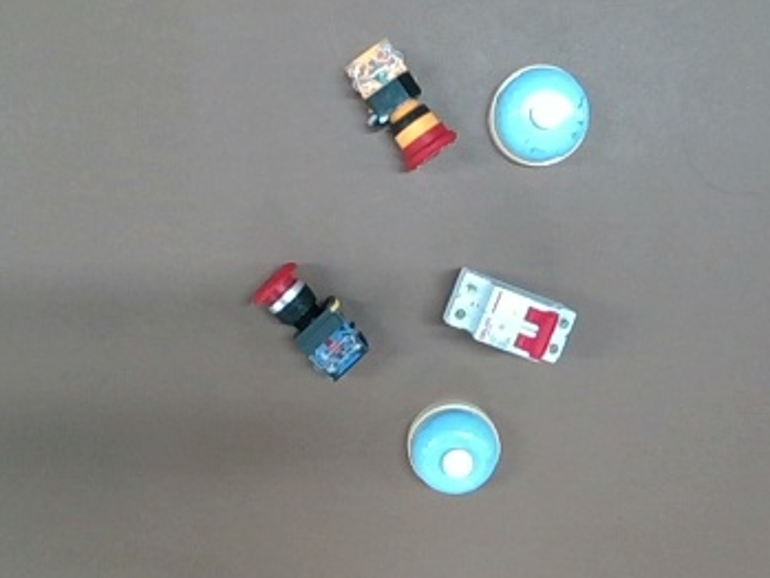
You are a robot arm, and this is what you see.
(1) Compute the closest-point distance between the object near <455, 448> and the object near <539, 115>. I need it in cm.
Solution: 16.5 centimetres
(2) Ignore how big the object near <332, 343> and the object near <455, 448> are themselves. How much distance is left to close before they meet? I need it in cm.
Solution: 6.1 centimetres
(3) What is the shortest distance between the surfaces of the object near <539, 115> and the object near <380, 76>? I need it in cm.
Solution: 2.6 centimetres
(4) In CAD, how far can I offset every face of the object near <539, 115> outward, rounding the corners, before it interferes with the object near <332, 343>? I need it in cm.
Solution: 14.2 centimetres
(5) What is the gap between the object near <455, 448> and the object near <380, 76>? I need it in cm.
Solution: 16.2 centimetres
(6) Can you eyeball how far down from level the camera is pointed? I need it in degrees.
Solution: 82°
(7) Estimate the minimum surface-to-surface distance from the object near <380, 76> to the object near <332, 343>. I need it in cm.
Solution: 9.6 centimetres
